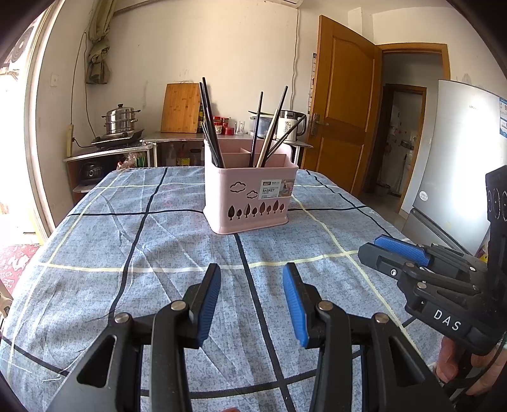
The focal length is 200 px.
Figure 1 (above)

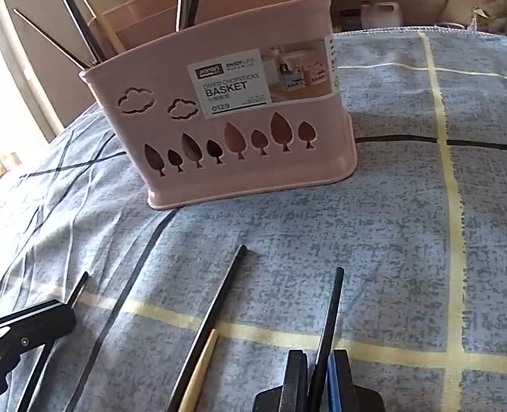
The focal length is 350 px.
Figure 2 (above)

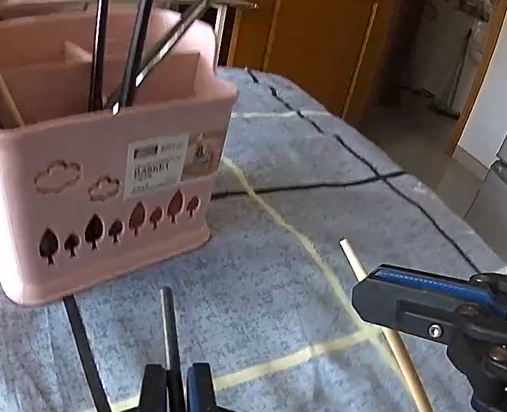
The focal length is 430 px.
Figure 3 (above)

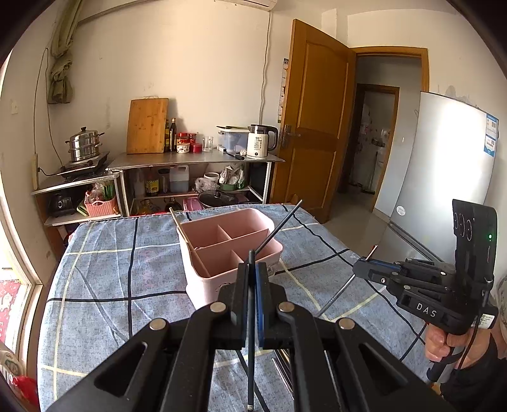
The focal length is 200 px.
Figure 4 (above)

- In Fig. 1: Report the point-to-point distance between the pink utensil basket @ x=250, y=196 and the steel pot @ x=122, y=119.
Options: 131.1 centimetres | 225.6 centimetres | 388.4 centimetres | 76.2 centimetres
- 131.1 centimetres
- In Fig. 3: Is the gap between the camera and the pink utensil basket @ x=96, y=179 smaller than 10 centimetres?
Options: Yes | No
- No
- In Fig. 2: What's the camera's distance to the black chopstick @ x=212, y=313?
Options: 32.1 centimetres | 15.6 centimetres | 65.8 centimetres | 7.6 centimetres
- 15.6 centimetres
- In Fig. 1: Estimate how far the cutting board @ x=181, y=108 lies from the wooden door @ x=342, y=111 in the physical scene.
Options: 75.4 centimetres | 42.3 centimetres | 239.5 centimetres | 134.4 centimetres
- 134.4 centimetres
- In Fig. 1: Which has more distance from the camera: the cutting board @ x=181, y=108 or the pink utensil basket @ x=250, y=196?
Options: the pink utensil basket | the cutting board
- the cutting board
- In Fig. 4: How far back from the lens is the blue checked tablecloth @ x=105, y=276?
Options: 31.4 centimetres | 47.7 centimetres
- 31.4 centimetres
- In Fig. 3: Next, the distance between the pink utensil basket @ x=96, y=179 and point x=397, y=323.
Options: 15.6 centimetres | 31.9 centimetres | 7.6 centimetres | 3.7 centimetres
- 15.6 centimetres
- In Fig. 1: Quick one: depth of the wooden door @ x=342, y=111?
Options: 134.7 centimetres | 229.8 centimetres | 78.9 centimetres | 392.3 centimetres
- 134.7 centimetres
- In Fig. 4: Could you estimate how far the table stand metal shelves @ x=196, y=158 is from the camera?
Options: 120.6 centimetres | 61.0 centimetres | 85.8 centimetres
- 120.6 centimetres
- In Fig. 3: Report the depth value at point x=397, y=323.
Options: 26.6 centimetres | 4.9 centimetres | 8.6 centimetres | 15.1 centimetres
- 15.1 centimetres
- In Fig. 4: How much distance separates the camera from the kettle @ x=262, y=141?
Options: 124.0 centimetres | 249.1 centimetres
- 124.0 centimetres
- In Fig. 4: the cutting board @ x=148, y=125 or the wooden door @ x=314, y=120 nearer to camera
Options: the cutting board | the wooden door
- the cutting board
